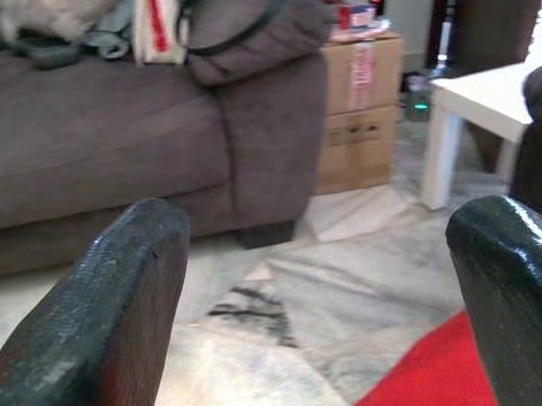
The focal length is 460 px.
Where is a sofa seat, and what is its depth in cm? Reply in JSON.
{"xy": [21, 144], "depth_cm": 83.3}
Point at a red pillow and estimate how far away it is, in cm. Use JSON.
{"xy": [419, 397], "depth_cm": 50.4}
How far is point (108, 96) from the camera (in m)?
0.860
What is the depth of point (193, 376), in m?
0.837
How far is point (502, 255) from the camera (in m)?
0.079
